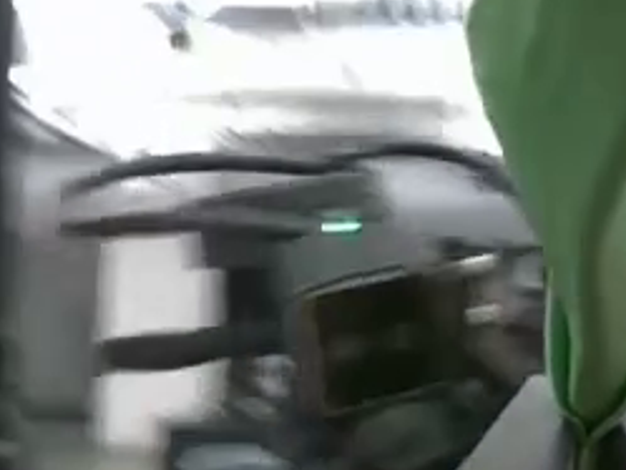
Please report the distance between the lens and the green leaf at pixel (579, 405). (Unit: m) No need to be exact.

0.09 meters

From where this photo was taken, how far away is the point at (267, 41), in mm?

4319 millimeters

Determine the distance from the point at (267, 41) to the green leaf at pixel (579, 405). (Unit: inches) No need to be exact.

171 inches

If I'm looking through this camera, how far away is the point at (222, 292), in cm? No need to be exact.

31 centimeters

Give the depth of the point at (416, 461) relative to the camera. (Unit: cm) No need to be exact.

23 centimeters

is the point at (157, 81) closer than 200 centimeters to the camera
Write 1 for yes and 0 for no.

0

